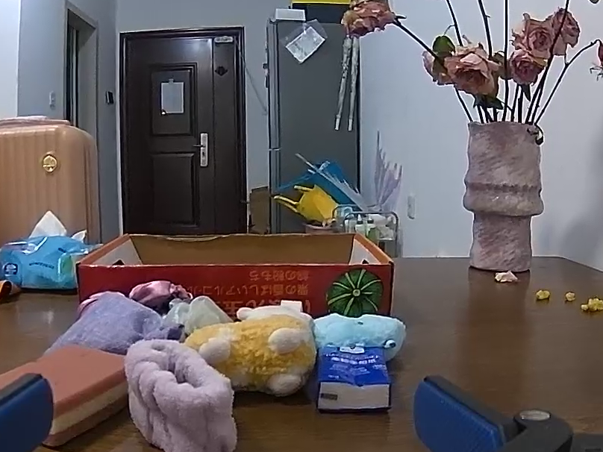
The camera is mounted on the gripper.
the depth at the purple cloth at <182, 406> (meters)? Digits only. 0.299
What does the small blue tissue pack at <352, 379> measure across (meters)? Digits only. 0.055
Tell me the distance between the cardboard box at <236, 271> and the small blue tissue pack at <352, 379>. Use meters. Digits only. 0.204
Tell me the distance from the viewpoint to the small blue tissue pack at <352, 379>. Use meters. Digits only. 0.382
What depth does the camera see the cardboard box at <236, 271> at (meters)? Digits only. 0.555
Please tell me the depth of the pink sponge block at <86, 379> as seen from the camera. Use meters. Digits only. 0.362
